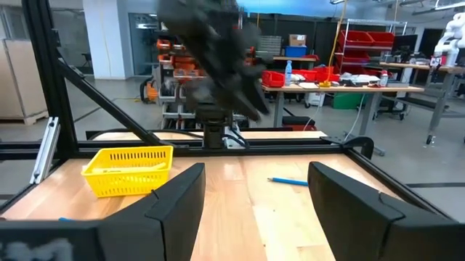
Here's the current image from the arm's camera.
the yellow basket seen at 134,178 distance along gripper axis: 0.28 metres.
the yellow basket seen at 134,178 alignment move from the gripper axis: 0.19 metres left / 0.18 metres down.
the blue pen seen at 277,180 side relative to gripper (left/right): Right.
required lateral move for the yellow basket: Left.
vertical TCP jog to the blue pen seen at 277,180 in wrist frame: 0.22 metres down.
